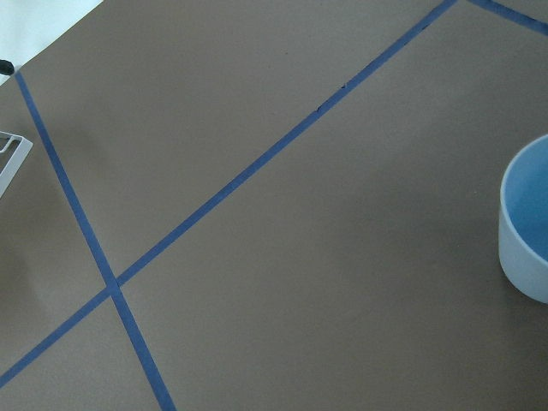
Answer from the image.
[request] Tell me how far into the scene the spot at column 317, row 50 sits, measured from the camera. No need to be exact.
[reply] 38 centimeters
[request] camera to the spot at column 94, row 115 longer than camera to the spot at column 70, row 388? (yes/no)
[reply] yes
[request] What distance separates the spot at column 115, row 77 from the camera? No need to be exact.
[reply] 47 centimeters
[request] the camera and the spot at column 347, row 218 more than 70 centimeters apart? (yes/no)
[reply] no
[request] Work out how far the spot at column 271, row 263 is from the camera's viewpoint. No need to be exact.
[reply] 30 centimeters
